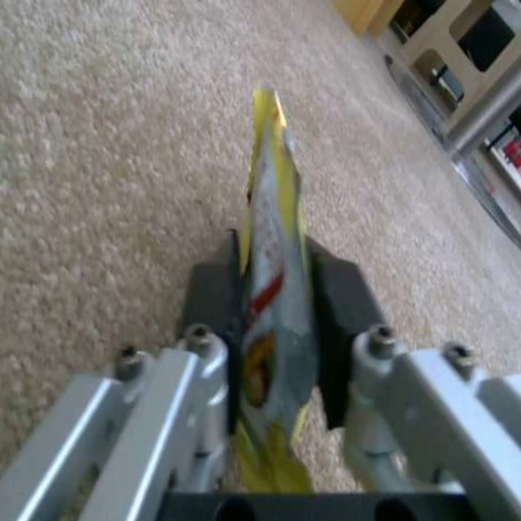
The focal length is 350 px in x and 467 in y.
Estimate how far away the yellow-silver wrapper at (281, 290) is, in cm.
11.0
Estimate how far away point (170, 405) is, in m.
0.063
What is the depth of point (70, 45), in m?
0.158
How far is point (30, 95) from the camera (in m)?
0.131
